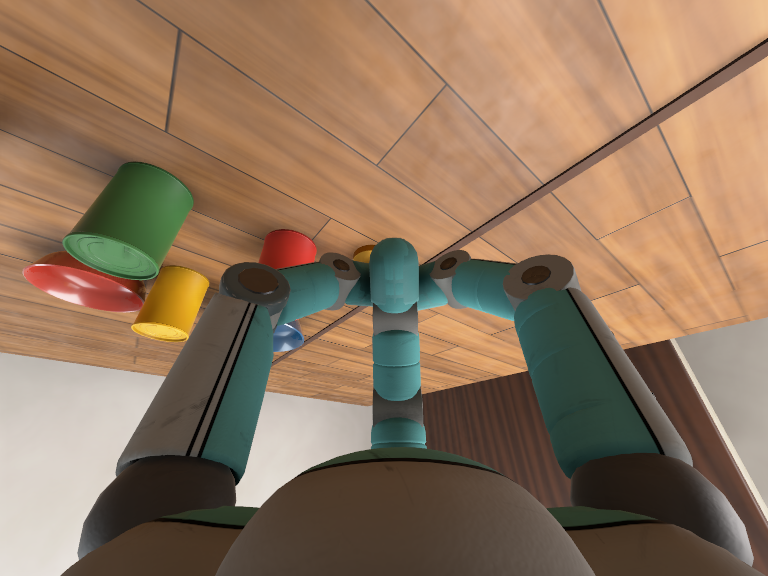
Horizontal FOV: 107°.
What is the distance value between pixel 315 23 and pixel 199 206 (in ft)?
0.758

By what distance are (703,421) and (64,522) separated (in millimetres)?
2172

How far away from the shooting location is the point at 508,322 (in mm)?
580

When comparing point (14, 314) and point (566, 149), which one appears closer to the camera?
point (566, 149)

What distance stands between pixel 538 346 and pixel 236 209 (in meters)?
0.349

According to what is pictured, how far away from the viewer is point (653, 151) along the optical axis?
26.5 cm

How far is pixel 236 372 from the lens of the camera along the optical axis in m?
0.070

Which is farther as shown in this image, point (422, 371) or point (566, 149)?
point (422, 371)

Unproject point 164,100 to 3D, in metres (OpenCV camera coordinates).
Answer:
(-0.178, -0.152, 0.234)

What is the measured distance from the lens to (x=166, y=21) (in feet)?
0.629

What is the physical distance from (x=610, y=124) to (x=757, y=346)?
77.53 inches

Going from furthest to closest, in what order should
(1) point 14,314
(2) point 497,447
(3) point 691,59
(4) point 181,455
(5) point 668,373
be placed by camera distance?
1. (2) point 497,447
2. (5) point 668,373
3. (1) point 14,314
4. (3) point 691,59
5. (4) point 181,455

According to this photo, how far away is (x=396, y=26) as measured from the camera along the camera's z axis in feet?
0.630

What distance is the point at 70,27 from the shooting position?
19.5 cm

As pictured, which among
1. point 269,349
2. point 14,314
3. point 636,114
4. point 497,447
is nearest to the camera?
point 269,349

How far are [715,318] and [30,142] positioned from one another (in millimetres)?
1022

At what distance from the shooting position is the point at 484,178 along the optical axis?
0.292 metres

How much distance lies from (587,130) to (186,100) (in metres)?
0.337

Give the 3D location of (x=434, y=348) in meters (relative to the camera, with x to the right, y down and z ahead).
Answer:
(0.125, 0.150, 0.714)

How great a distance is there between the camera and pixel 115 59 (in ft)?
0.690

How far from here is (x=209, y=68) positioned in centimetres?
21.4

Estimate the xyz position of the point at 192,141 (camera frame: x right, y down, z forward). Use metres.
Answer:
(-0.175, -0.134, 0.263)

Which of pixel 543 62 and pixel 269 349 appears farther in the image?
pixel 543 62
